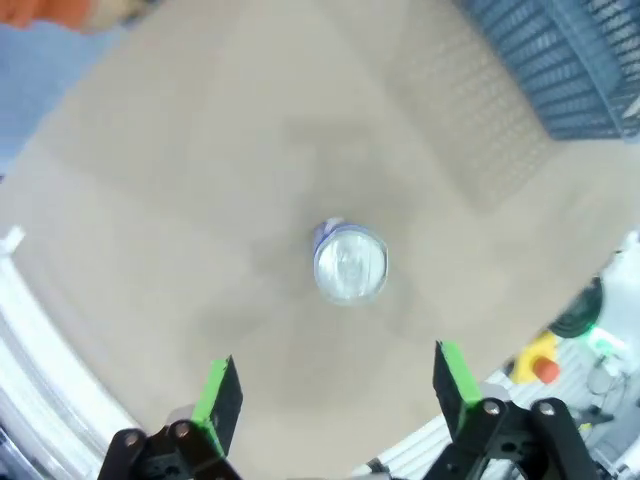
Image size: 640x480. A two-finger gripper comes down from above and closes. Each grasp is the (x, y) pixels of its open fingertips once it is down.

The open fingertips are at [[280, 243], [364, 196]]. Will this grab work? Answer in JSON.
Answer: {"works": false, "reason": "slips"}

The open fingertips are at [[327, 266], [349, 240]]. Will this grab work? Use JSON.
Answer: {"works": false, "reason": "too_narrow"}

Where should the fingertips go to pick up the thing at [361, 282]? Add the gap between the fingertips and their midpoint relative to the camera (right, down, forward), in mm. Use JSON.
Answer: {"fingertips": [[308, 286], [387, 236]], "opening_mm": 81, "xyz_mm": [18, 2, 310]}

